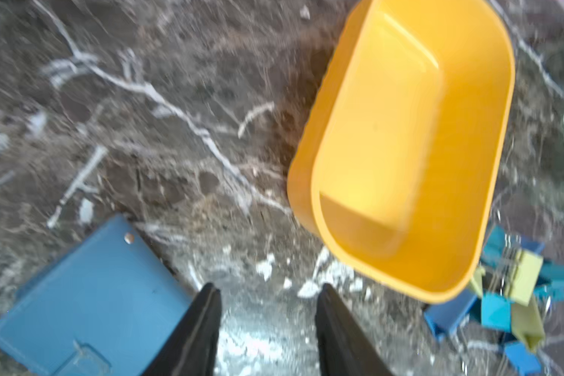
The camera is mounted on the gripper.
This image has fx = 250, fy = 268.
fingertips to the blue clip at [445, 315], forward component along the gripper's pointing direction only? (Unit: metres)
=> Approximately 0.092 metres.
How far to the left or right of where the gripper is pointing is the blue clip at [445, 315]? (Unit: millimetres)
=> It's 174 millimetres to the right.
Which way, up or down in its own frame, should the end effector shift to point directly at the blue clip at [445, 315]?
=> It's down.
